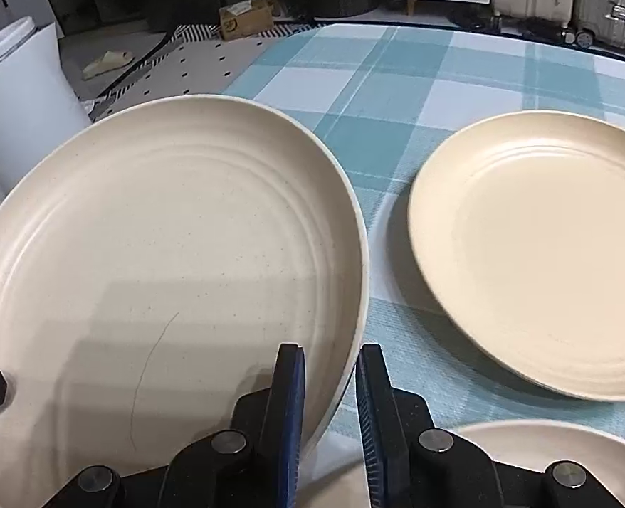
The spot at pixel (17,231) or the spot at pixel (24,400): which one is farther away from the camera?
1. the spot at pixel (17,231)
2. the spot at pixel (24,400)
1

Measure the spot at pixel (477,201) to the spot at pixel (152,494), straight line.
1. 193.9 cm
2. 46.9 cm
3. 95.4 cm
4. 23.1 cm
4

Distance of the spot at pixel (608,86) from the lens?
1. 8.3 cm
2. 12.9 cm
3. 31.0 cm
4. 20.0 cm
3

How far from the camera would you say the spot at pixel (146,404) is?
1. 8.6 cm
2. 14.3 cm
2

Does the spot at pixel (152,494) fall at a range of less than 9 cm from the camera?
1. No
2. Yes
2

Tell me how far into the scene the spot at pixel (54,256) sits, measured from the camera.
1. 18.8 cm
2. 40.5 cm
1

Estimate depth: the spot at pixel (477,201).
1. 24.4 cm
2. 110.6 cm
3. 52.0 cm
1

